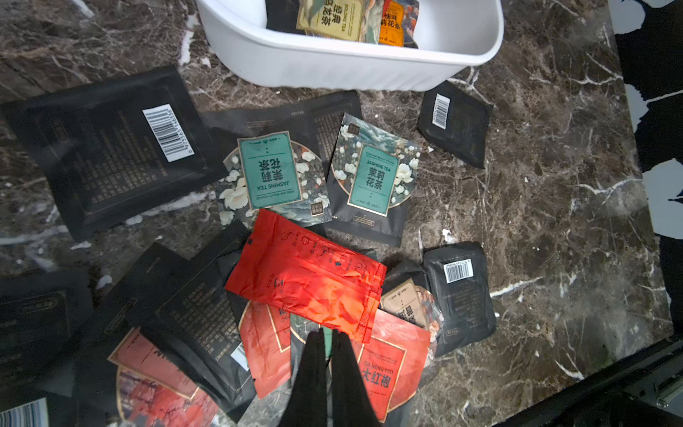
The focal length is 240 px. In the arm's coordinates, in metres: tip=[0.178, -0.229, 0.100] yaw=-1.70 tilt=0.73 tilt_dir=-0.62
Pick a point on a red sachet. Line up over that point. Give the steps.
Red sachet: pixel (306, 273)
Spot straight below the gripper: (297, 307)
Gap right in the image ≈ 0.006 m
Gap up in the image ≈ 0.020 m
Image right, in the arm's axes = (cos(yaw), sin(yaw)) = (cos(-1.70), sin(-1.70)) = (-0.129, -0.992)
Image up, in the arm's axes = (-sin(yaw), cos(yaw)) = (0.992, -0.129)
Move = gap right · image right + gap up · image up = 0.006 · (-0.129, -0.992) + 0.020 · (0.992, -0.129) = (0.019, -0.009) m
Target = tip + move = (0.178, -0.229) + (0.019, -0.009) = (0.197, -0.238) m
Distance to move = √(0.019² + (-0.009)²) = 0.021 m
Lined up to begin with (within 0.02 m)? 0.021 ≥ 0.02, so no
